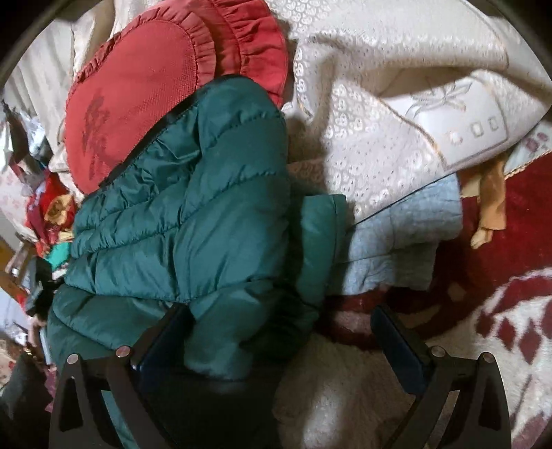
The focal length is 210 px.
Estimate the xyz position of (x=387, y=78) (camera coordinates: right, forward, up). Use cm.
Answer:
(9.2, 12.0, 13.9)

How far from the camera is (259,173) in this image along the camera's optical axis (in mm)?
104

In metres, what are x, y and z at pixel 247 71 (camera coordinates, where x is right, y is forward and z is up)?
(-0.030, 0.156, 0.169)

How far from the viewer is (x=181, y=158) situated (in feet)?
0.45

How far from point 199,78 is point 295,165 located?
0.13 m

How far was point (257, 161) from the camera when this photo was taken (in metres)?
0.11

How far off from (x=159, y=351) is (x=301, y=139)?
0.20m

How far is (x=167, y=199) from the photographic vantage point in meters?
0.14

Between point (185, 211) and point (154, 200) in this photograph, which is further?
point (154, 200)

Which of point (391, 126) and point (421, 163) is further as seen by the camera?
point (391, 126)

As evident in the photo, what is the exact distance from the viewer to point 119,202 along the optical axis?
0.16 meters

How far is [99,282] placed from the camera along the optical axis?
14.2 centimetres

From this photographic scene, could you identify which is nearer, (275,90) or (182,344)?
(182,344)

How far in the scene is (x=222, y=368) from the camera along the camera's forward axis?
7.4 cm

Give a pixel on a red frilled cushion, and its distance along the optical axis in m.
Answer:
[145, 97], 0.151 m

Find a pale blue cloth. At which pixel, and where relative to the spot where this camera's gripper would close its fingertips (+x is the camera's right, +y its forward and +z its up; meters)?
[397,249], offset (0.077, -0.006, 0.033)

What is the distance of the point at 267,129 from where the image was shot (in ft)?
0.38

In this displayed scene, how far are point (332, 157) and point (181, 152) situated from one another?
0.391ft

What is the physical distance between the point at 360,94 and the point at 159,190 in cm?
19.7

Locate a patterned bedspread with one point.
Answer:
(500, 332)
